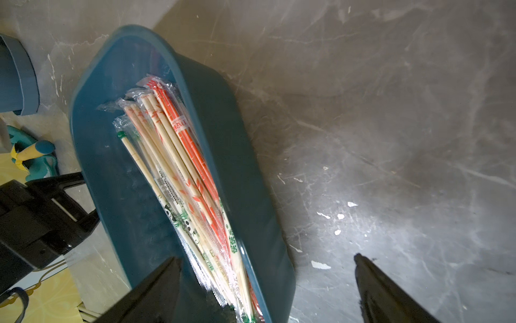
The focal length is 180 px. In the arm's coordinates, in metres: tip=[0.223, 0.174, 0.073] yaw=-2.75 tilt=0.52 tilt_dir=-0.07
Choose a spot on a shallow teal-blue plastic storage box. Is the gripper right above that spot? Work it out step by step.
Shallow teal-blue plastic storage box: at (135, 53)
Where the gripper would land: (298, 207)
Offset right in the picture ≈ -0.106 m
Offset up in the picture ≈ 0.110 m
Picture right, in the arm's axes = (cos(yaw), sin(yaw)) = (cos(-2.75), sin(-2.75)) = (-0.924, -0.382)
Picture up, in the arm's axes = (-sin(yaw), cos(yaw)) = (0.382, -0.924)
Move = offset right * picture right + offset up * picture up = -0.106 * (-0.924, -0.382) + 0.110 * (0.382, -0.924) = (0.140, -0.061) m
New position = tip + move = (0.223, 0.174) + (0.140, -0.061) = (0.363, 0.113) m
Distance to move = sqrt(0.140^2 + (-0.061)^2) = 0.153 m
Lined up (within 0.02 m)? 0.153 >= 0.02, so no
